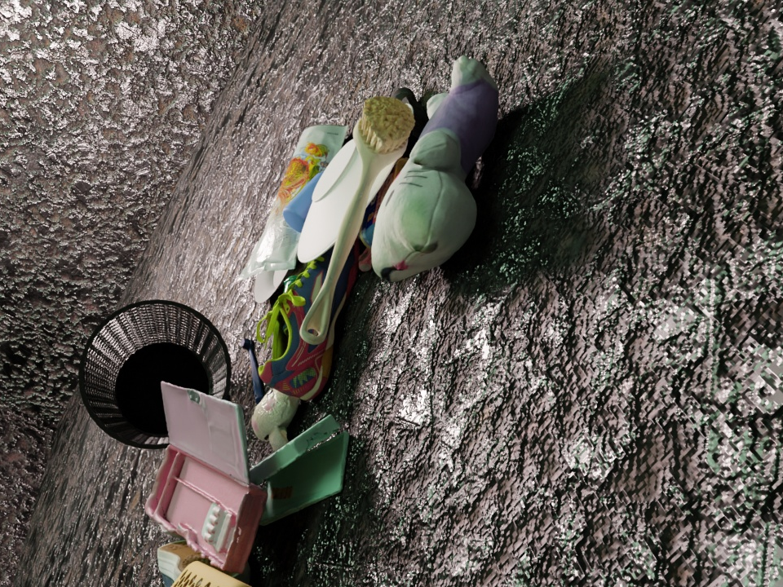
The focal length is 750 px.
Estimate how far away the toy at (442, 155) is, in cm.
72.7
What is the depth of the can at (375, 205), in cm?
83.3
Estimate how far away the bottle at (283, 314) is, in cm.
102.6
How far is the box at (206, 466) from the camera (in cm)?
85.2
